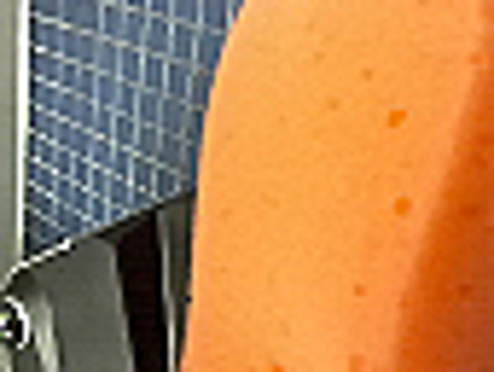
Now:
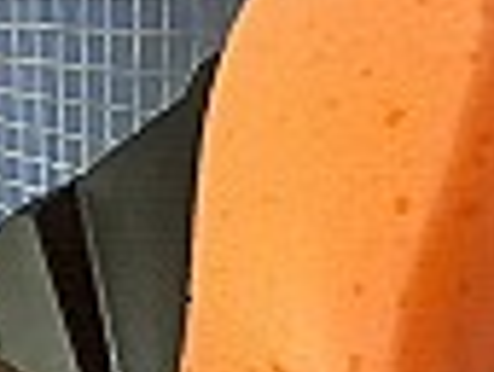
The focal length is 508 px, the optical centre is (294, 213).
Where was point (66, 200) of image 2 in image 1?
[146, 229]
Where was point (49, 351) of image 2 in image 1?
out of view
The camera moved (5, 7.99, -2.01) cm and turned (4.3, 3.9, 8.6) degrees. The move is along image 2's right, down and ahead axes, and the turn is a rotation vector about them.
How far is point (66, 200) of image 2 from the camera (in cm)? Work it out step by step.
Match in image 1: (146, 229)
Lens distortion: small
Without the rotation = (146, 229) rotated by (-4.3, -3.9, -8.6) degrees = (114, 293)
Parallax in y = 293 − 200 = 93 px
Pixels from centre = 293 − 213 = 80 px
Depth = (focal length × move down − pixels from centre × move ahead) ÷ parallax = (508 × 7.99 − 80 × (-2.01)) ÷ 93 = (4058.92 − (-160.8)) ÷ 93 = 4219.72 ÷ 93 = 45.4 cm
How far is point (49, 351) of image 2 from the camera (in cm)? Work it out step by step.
Match in image 1: out of view, so can't triangulate
Depth by eye ≈ 42.8 cm
